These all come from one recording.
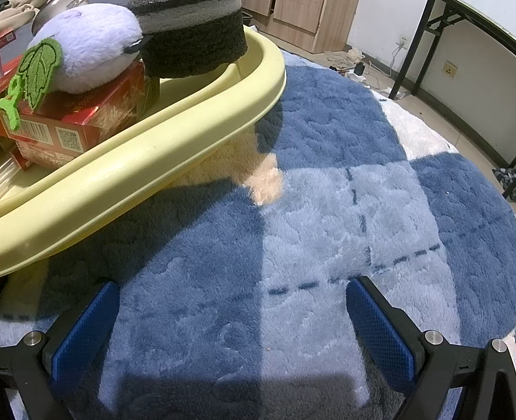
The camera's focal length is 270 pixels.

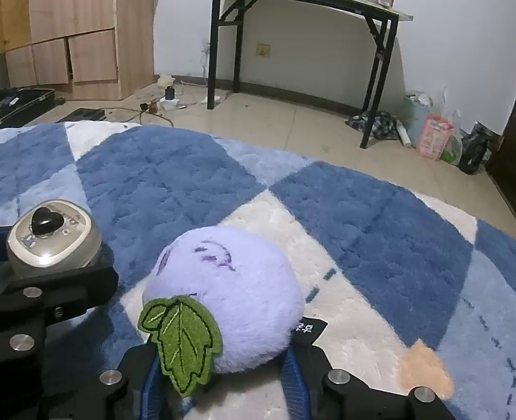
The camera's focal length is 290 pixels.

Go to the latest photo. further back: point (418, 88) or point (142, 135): Point (418, 88)
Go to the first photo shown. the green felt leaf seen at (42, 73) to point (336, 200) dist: 6.9 inches
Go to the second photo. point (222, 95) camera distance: 74.7 inches
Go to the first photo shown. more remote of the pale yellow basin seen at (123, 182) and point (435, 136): Point (435, 136)
